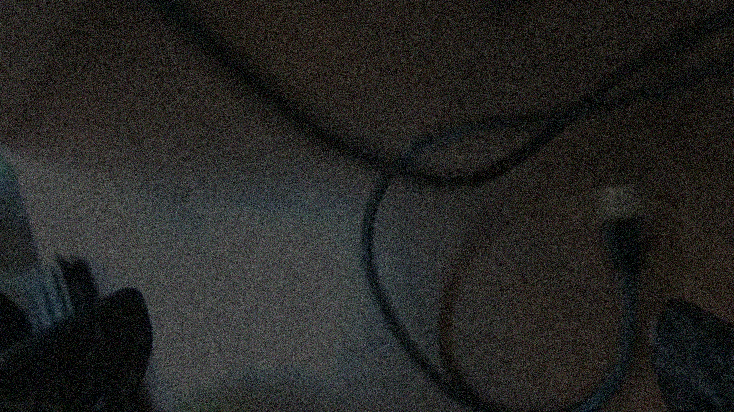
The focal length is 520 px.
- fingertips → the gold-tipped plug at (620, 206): 148 millimeters.
